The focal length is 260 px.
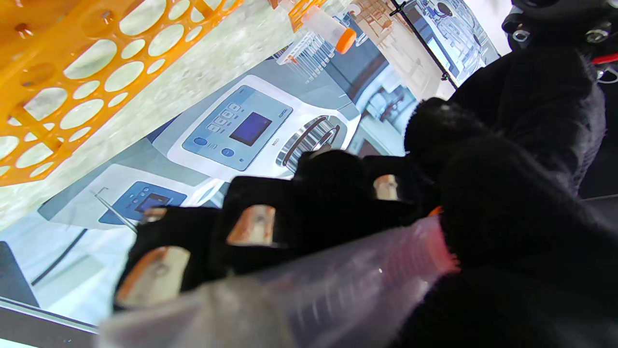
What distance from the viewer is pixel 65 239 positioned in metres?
0.461

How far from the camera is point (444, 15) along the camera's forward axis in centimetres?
190.8

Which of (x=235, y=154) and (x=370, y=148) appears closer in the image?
(x=235, y=154)

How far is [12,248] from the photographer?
420mm

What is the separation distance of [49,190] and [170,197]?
9.23 inches

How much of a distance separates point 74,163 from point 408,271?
432mm

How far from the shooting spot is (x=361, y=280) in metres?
0.065

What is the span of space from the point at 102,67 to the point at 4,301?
0.498 metres

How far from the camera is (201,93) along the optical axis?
503mm

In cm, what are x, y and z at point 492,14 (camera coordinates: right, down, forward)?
(202.9, -175.6, 285.0)

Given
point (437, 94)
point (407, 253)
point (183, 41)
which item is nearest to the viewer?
point (407, 253)

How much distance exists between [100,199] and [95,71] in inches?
18.48

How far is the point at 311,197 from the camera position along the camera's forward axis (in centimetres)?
7.8

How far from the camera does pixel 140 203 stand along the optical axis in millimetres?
544

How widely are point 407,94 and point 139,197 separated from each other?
1189 millimetres

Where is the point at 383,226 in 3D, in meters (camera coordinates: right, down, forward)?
(0.022, 0.015, 0.078)

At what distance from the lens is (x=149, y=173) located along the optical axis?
57.4cm

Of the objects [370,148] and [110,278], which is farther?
[370,148]

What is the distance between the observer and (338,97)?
1082mm

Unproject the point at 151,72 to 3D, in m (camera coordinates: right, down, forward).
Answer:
(-0.116, -0.076, 0.195)

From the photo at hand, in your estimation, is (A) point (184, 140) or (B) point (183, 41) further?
(A) point (184, 140)

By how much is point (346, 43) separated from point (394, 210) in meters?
0.368

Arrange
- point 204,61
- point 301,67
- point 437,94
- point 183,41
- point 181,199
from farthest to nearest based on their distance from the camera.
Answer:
point 437,94
point 301,67
point 181,199
point 204,61
point 183,41
